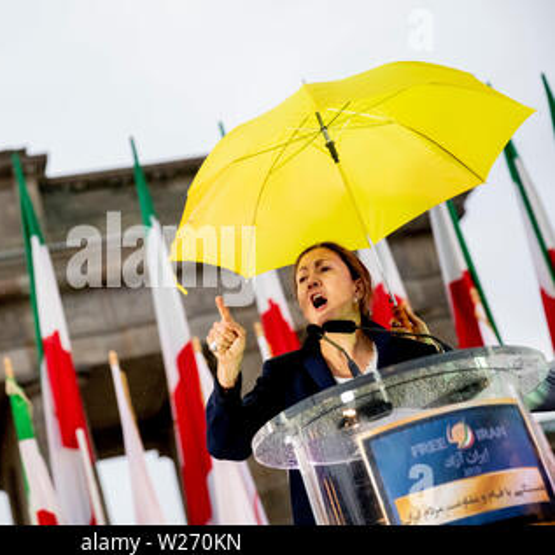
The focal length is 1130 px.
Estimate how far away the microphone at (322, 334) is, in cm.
452.7
